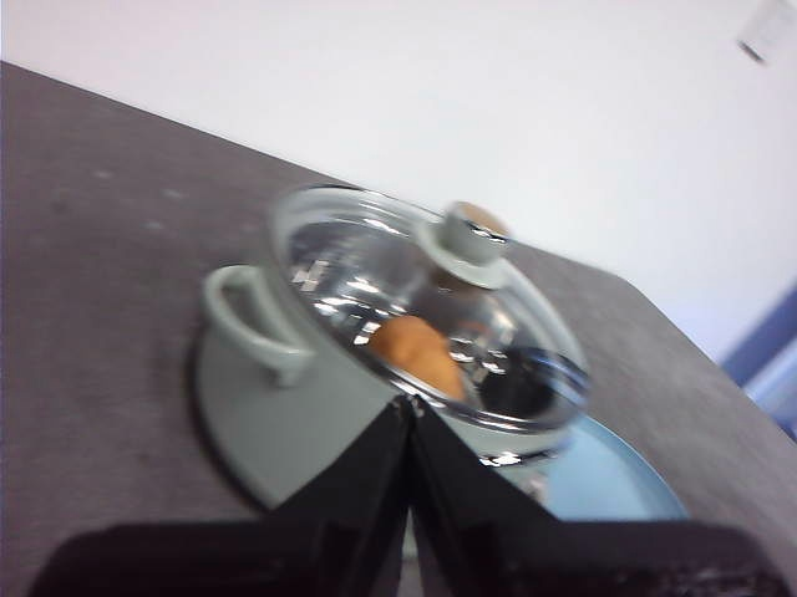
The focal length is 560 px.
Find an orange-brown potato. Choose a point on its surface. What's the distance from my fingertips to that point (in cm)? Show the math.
Where the fingertips would meet: pixel (407, 413), depth ≈ 13.3 cm
Orange-brown potato: pixel (407, 342), depth ≈ 38.2 cm
Forward = object depth - fingertip depth = 38.2 - 13.3 = 24.9 cm
Right of the fingertips ≈ 0.0 cm
Down from the fingertips ≈ 0.3 cm
Distance = √(forward² + right² + down²) = √(24.9² + 0.0² + 0.3²) = 24.9 cm
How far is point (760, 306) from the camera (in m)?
1.478
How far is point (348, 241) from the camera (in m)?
0.434
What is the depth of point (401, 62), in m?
0.794
